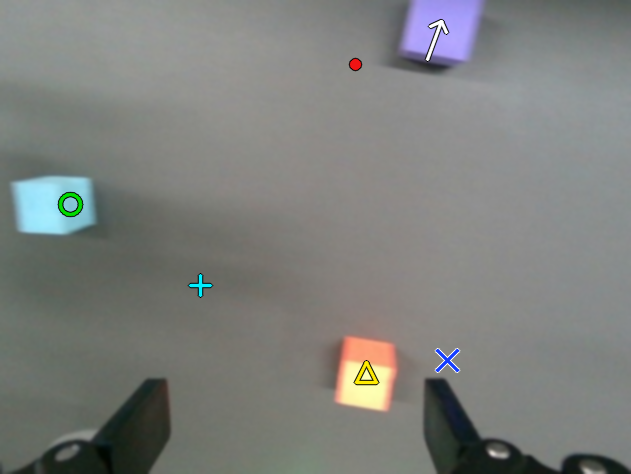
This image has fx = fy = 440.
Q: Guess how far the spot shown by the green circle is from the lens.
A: approximately 541 mm
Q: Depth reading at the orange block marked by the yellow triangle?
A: approximately 530 mm
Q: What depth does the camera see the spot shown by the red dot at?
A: approximately 493 mm
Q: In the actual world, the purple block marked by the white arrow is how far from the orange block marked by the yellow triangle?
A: approximately 394 mm
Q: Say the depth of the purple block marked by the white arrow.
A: approximately 421 mm
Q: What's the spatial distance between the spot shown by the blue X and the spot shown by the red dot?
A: approximately 391 mm
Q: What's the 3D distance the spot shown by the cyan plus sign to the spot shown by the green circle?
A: approximately 191 mm
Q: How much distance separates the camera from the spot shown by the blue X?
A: approximately 576 mm
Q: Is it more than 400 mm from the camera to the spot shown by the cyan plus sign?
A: yes
